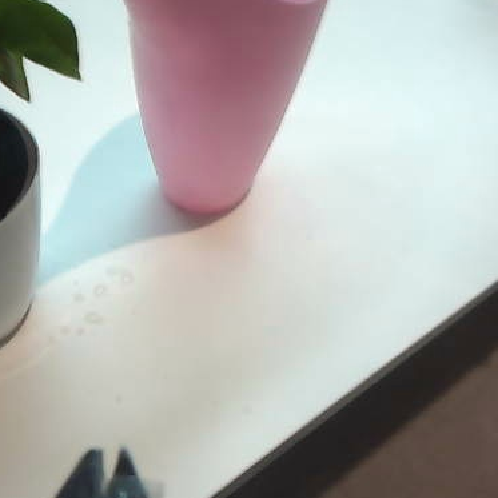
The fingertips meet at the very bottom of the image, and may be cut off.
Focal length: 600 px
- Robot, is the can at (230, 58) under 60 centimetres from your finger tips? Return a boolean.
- True
